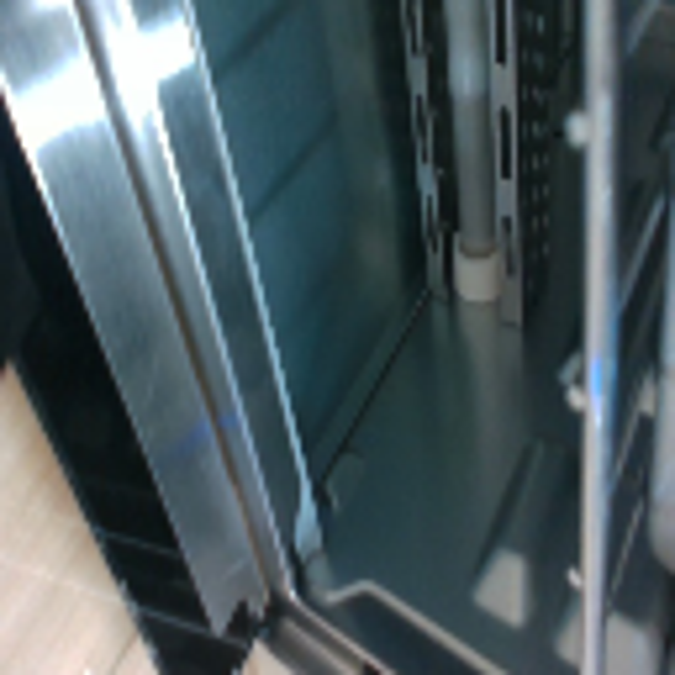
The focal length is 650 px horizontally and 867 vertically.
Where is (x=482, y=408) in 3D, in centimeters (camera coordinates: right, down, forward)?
(3.7, 1.4, 16.8)

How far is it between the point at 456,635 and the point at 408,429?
0.043 meters

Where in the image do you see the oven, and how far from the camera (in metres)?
(398, 398), 0.175 metres

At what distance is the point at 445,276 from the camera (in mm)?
190

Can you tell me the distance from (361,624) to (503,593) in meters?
0.031

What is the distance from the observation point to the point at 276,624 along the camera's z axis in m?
0.153

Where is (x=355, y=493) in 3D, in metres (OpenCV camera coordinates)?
(0.004, 0.029, 0.161)

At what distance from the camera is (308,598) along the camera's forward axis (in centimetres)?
14.8

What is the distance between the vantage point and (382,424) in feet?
0.560

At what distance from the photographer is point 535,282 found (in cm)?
18.2

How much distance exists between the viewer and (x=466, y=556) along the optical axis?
146 millimetres

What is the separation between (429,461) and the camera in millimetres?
162

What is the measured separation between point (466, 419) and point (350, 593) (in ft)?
0.149

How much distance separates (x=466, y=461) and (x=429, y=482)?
10 millimetres

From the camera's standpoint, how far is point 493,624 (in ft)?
0.447
